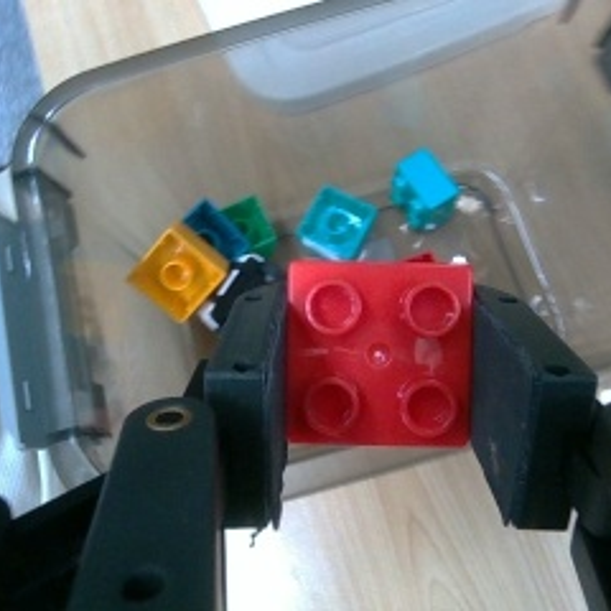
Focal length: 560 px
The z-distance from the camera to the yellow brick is 24.5 cm.
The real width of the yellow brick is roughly 3.2 cm.
